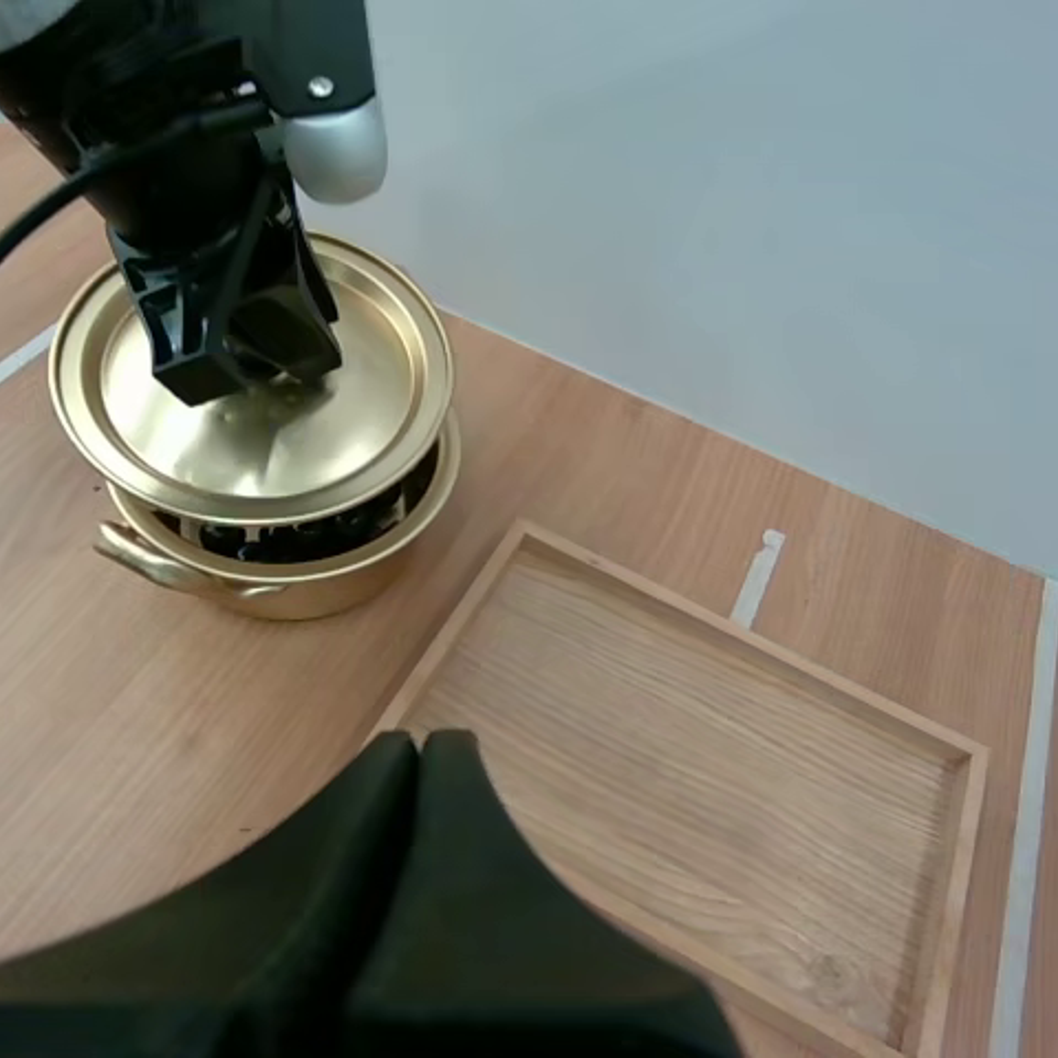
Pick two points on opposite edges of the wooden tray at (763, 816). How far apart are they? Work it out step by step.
True span ≈ 26.6 cm
Edge pixels: (422, 660), (958, 928)
Apparent span = √((958 − 422)² + (928 − 660)²) = 599 px
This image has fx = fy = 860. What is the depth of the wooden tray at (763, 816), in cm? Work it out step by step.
Depth = focal length × true span ÷ apparent span = 860 × 26.6 ÷ 599 = 38.2 cm
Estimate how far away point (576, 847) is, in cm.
38.1
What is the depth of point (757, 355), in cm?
50.1
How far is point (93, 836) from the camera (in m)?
0.36
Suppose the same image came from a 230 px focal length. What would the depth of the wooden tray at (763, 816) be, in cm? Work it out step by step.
Depth = focal length × true span ÷ apparent span = 230 × 26.6 ÷ 599 = 10.2 cm
